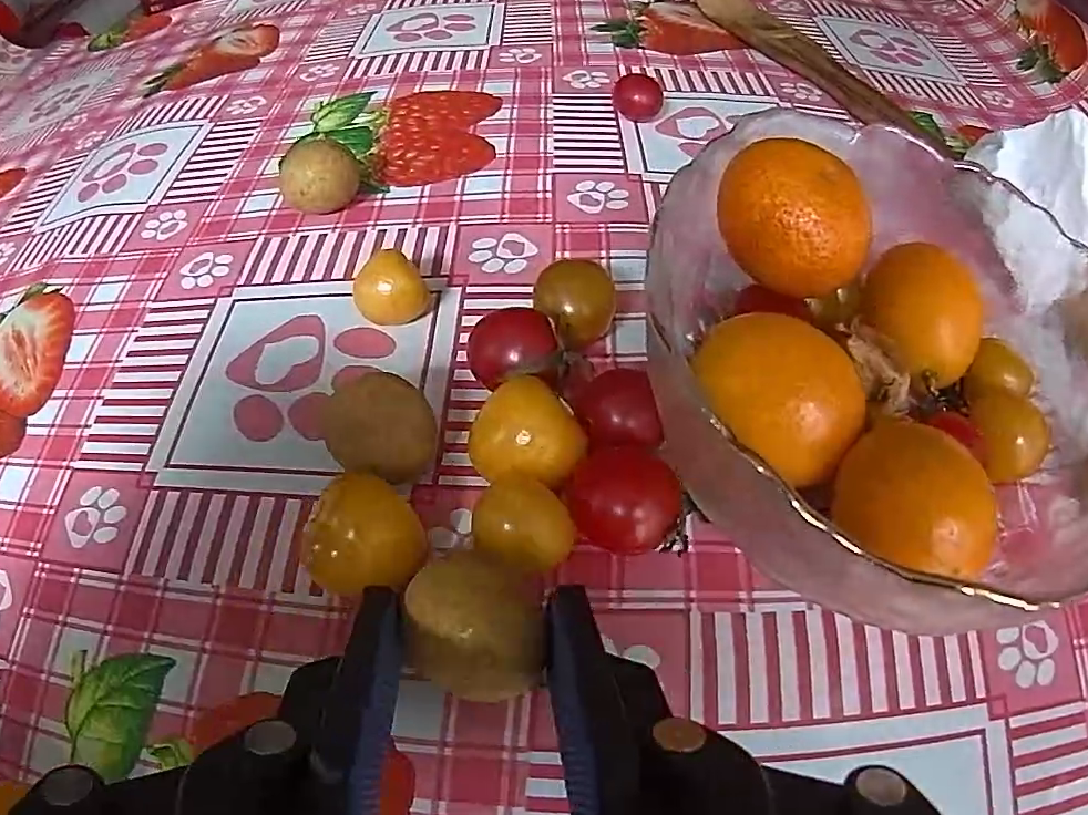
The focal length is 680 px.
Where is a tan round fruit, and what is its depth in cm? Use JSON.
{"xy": [378, 423], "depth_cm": 14.0}
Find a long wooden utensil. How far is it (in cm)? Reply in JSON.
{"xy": [741, 18], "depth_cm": 27.9}
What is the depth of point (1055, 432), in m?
0.12
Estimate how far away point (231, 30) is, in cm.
35.5
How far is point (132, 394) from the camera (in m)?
0.18
